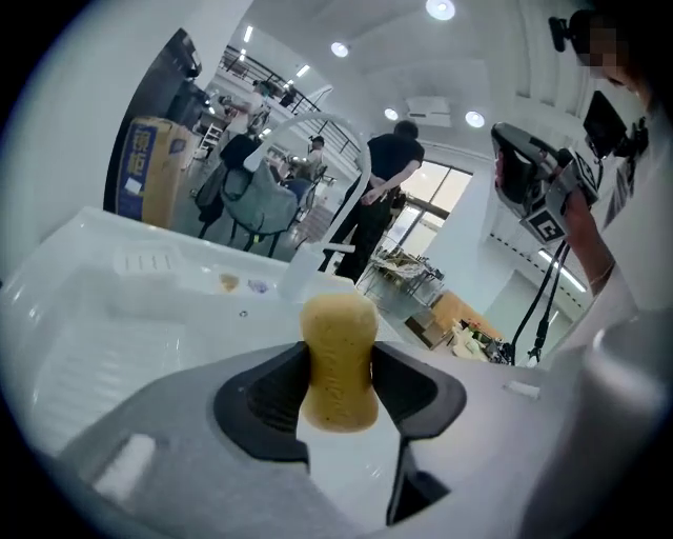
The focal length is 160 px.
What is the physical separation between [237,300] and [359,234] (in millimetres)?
1041

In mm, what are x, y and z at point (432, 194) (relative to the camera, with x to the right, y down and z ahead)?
(3318, -2556, 4894)

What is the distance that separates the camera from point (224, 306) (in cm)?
23.0

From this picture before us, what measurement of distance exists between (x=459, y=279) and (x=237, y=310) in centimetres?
494.3

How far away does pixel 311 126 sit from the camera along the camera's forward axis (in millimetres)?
4481

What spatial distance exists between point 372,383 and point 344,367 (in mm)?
24

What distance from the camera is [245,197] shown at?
71.0 centimetres

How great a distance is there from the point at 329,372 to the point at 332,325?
2.9cm

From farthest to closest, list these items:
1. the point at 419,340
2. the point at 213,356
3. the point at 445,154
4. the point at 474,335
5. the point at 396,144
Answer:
the point at 445,154 → the point at 419,340 → the point at 474,335 → the point at 396,144 → the point at 213,356

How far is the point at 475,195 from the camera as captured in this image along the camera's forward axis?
3656 millimetres

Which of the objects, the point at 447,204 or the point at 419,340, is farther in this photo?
the point at 447,204

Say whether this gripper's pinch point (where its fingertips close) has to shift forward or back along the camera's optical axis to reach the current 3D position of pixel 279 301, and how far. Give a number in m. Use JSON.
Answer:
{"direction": "forward", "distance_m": 0.189}

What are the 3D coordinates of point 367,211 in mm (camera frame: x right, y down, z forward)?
(205, -400, 1111)

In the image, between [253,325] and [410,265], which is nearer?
[253,325]

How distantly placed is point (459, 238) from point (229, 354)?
5.264 m

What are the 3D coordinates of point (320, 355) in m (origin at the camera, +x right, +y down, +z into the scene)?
(-0.011, 0.049, 0.081)

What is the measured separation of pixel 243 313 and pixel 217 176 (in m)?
0.816

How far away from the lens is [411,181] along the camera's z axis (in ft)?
17.961

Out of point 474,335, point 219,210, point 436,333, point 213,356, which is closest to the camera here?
point 213,356

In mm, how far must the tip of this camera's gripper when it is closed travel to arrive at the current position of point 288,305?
234

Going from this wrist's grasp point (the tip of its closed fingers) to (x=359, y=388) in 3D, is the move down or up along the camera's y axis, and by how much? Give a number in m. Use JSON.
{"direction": "down", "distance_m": 0.020}

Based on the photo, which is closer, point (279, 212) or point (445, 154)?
point (279, 212)

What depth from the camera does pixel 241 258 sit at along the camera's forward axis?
296mm

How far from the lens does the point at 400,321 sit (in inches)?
109.38

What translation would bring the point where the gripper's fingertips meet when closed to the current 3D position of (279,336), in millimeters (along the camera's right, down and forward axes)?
(-143, 105, 217)

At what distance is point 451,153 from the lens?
13.223ft

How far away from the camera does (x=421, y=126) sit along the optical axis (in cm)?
408.1
